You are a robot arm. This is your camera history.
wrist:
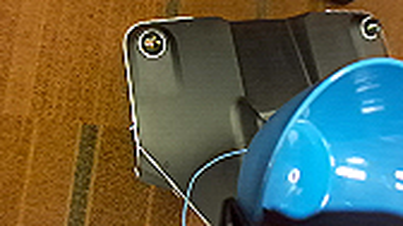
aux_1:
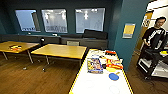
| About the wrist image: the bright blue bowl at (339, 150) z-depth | 180 mm |
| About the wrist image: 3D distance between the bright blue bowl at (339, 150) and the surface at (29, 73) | 783 mm |
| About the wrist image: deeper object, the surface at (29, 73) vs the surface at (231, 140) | The surface at (29, 73) |
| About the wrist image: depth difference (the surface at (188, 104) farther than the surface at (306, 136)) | 250 mm |
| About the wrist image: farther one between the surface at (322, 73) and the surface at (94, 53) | The surface at (94, 53) |
